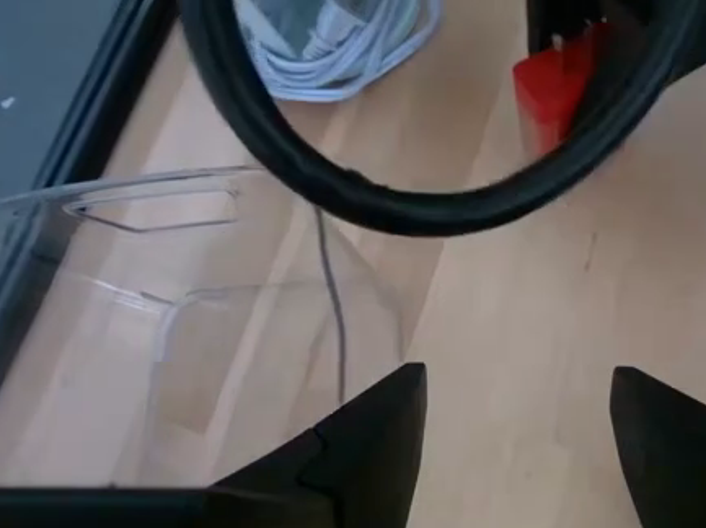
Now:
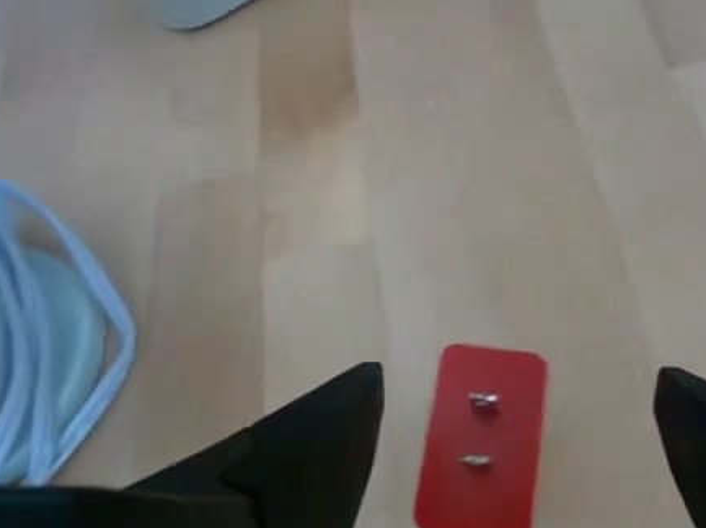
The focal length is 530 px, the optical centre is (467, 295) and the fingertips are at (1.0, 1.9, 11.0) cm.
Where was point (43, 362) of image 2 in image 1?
[391, 11]
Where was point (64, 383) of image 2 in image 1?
[395, 28]
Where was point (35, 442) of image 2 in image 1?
[371, 57]
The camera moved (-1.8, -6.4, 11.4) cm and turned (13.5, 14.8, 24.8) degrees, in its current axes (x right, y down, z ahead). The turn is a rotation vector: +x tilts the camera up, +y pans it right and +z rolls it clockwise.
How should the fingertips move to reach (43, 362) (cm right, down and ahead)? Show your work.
In image 1: (391, 11)
Lens distortion: small
Without the rotation = (391, 11) rotated by (-13.5, -14.8, -24.8) degrees = (168, 220)
Parallax in y = 220 - 362 = -142 px
Pixels from centre = 220 - 295 = -75 px
Depth = (focal length · move down - pixels from centre · move ahead) / parallax = (530 · (-6.4) - (-75) · 11.4) / (-142) = (-3392 - (-855)) / (-142) = -2537 / (-142) = 17.9 cm
Right of the camera ≈ -14.6 cm
Down from the camera ≈ 2.3 cm
Offset = (right, down, depth) - fingertips = (-14.6, 2.3, 17.9) - (1.0, 1.9, 11.0) = (-15.6, 0.4, 6.9) cm
Between the fingers? no
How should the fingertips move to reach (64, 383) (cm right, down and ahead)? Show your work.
In image 1: (395, 28)
Lens distortion: small
Without the rotation = (395, 28) rotated by (-13.5, -14.8, -24.8) degrees = (179, 234)
Parallax in y = 234 - 383 = -149 px
Pixels from centre = 234 - 295 = -61 px
Depth = (focal length · move down - pixels from centre · move ahead) / parallax = (530 · (-6.4) - (-61) · 11.4) / (-149) = (-3392 - (-695.4)) / (-149) = -2696.6 / (-149) = 18.1 cm
Right of the camera ≈ -14.0 cm
Down from the camera ≈ 3.0 cm
Offset = (right, down, depth) - fingertips = (-14.0, 3.0, 18.1) - (1.0, 1.9, 11.0) = (-15.0, 1.1, 7.1) cm
Between the fingers? no
